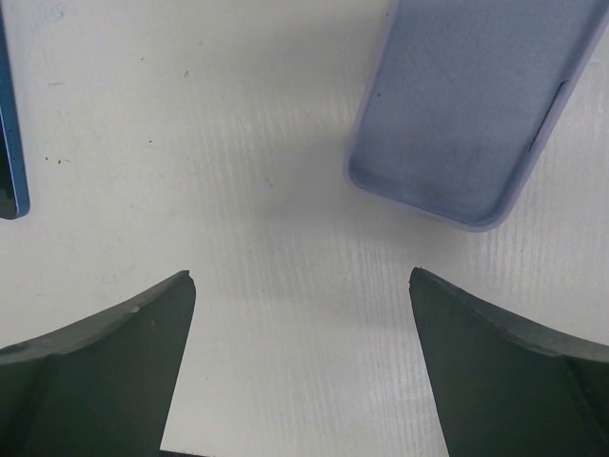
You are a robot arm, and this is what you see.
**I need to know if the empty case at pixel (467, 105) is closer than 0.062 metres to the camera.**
No.

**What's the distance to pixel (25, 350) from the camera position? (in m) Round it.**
0.07 metres.

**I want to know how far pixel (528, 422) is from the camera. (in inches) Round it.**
3 inches.

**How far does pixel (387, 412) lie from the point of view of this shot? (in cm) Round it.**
22 centimetres.

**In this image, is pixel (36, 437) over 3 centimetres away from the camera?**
Yes.

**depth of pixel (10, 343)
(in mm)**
293 millimetres.

